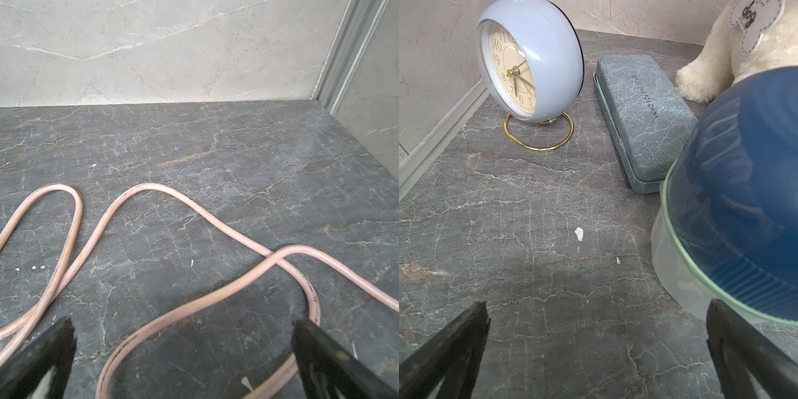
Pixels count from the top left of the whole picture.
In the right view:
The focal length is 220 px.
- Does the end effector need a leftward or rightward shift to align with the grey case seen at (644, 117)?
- Going by the photo, right.
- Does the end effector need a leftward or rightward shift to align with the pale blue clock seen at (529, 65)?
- Going by the photo, left.
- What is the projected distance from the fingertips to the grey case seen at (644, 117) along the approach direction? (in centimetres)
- The grey case seen at (644, 117): 13.9 centimetres.
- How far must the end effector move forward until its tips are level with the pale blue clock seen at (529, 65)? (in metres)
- About 0.125 metres, forward only.
